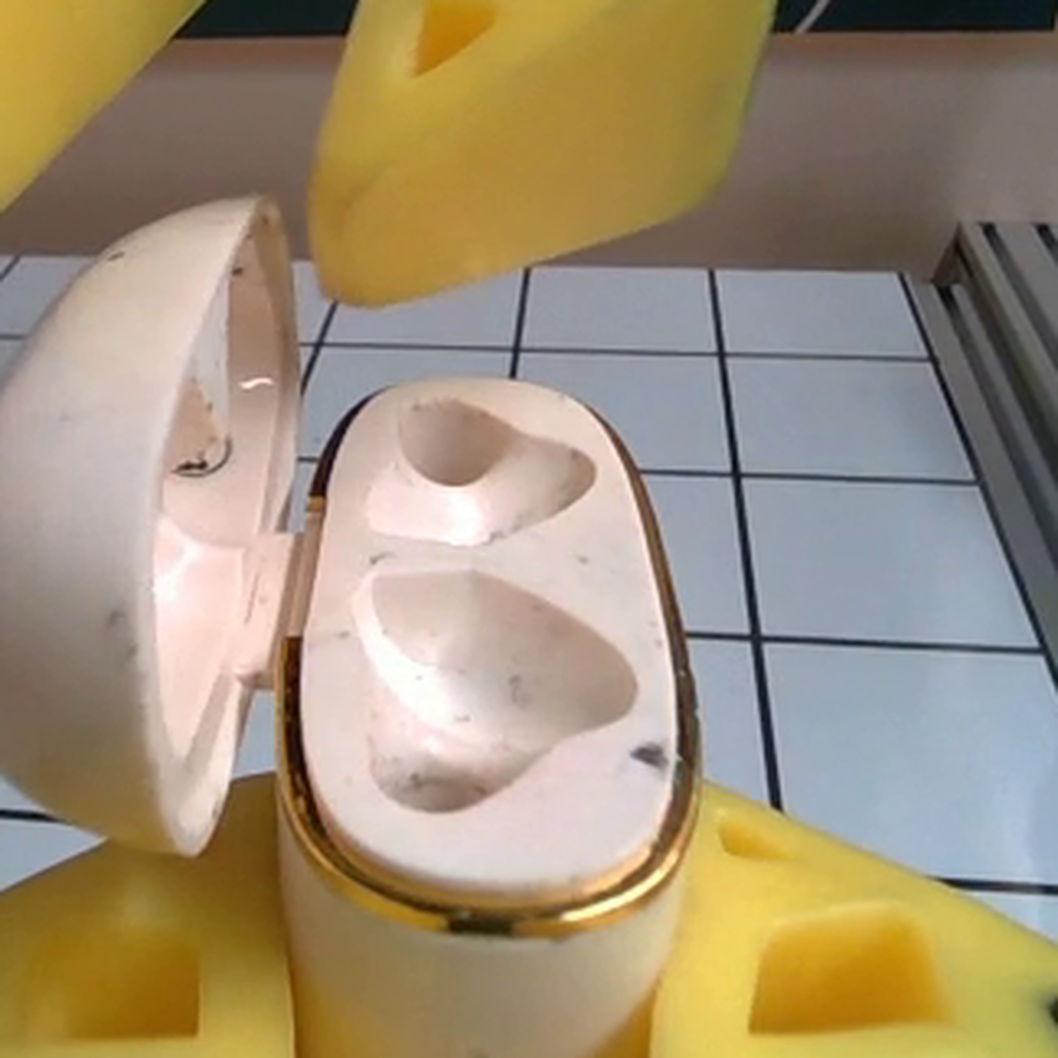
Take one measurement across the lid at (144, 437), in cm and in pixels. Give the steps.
Real size ≈ 3.8 cm
Opposite edges: (39, 805), (212, 203)
Size in pixels = √((212 - 39)² + (805 - 203)²) = 626 px
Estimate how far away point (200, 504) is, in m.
0.09
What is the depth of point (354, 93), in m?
0.08
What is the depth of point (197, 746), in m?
0.07
